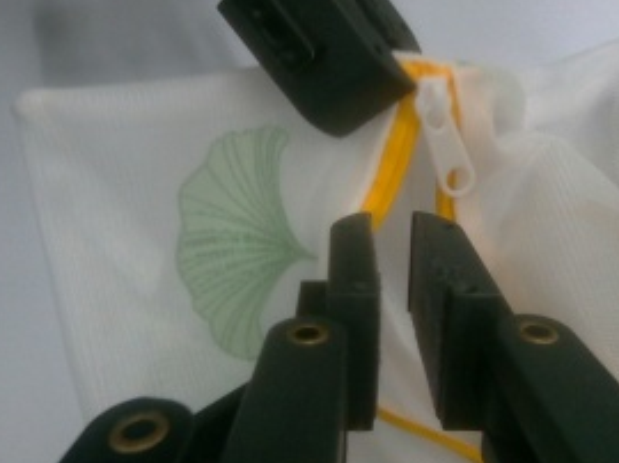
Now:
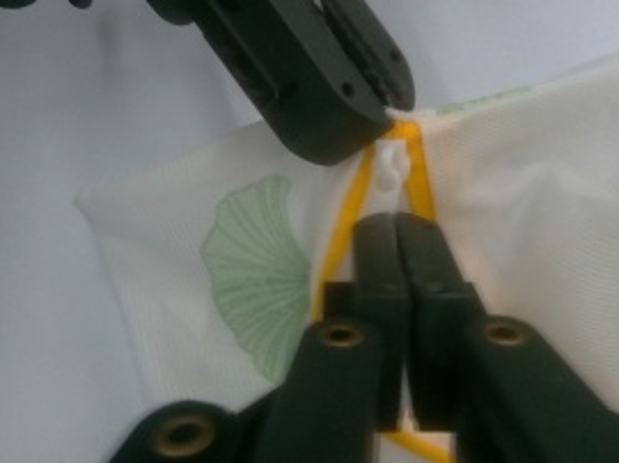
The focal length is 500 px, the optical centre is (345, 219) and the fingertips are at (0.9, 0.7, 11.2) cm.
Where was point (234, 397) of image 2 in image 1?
[192, 389]
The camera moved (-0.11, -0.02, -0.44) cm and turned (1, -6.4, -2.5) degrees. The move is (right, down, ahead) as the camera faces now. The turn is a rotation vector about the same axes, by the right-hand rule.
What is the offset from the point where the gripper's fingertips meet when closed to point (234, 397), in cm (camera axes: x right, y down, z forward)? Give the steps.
Match in image 1: (192, 389)
Lens distortion: small
With the camera's turn undone = (192, 389) rotated by (-1, 6.4, 2.5) degrees = (243, 388)
Disparity in x = 243 - 234 = 9 px, too small to triangulate
Depth by eye ~ 12.8 cm
Right of the camera = (x - centre x) * depth / focal length = (234 - 345) * 12.8 / 500 = -2.8 cm
Down from the camera = (y - centre y) * depth / focal length = (397 - 219) * 12.8 / 500 = 4.6 cm
Offset = (right, down, depth) - fingertips = (-2.8, 4.6, 12.8) - (0.9, 0.7, 11.2) = (-3.7, 3.9, 1.6) cm
Between the fingers? no
